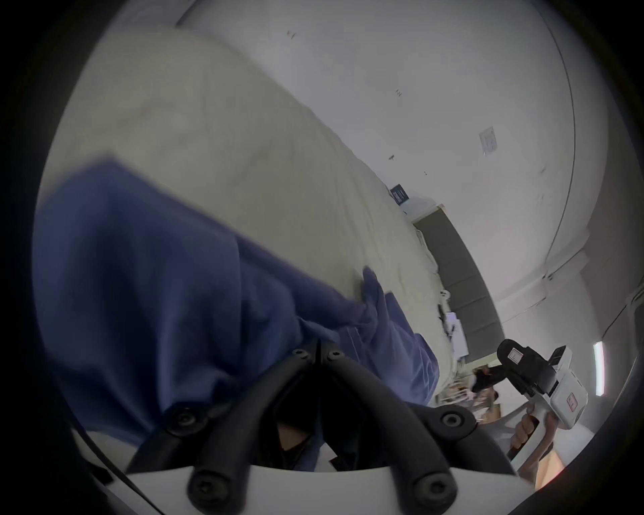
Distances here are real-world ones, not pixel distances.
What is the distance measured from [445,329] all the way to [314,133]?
98.6cm

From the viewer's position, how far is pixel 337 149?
57.0 centimetres

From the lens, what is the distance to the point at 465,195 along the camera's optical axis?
1.307 metres

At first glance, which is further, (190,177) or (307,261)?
(307,261)

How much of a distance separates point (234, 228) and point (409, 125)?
1267 mm

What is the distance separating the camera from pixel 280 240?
162 millimetres

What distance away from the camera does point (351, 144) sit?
102.4cm

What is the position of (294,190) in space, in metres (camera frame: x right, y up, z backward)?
(-0.033, 0.081, -0.216)

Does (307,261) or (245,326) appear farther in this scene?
(307,261)

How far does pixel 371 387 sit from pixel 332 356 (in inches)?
1.07

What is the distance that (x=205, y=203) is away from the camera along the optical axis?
114 mm

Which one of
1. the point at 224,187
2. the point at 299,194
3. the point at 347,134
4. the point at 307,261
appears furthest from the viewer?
the point at 347,134

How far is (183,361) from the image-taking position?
0.071m

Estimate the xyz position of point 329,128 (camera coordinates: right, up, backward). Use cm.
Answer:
(3.2, 60.9, -76.4)

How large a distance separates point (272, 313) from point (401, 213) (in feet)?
3.786

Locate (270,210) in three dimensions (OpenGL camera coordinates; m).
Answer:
(-0.047, 0.044, -0.167)

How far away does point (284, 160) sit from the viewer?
0.759 feet

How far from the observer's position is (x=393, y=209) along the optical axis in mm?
872

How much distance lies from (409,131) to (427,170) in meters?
0.342

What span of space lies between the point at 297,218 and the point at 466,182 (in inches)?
66.37

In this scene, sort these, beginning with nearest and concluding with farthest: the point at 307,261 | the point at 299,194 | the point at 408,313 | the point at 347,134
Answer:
the point at 307,261, the point at 299,194, the point at 408,313, the point at 347,134

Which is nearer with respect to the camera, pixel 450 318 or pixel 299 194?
pixel 299 194

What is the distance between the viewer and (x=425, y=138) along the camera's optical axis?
38.25 inches
